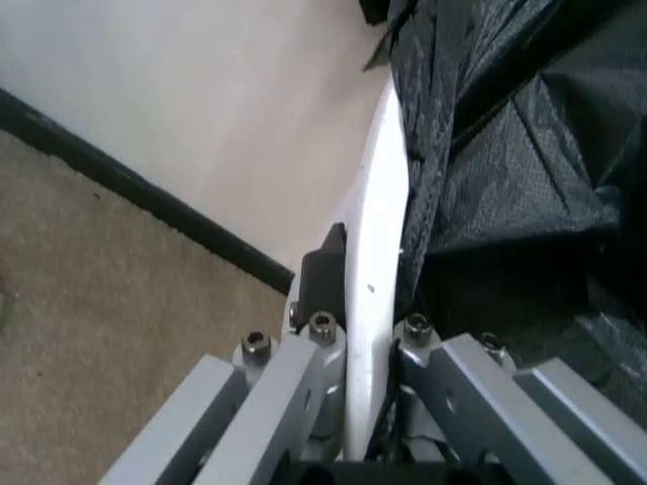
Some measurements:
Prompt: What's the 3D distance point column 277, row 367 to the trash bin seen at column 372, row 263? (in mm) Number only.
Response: 32

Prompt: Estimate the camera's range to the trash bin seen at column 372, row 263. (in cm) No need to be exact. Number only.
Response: 9

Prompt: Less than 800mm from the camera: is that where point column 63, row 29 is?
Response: Yep

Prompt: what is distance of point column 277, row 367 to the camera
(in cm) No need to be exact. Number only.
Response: 7

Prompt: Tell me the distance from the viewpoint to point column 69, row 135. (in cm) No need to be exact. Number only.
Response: 43

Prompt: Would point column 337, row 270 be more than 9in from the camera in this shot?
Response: Nope

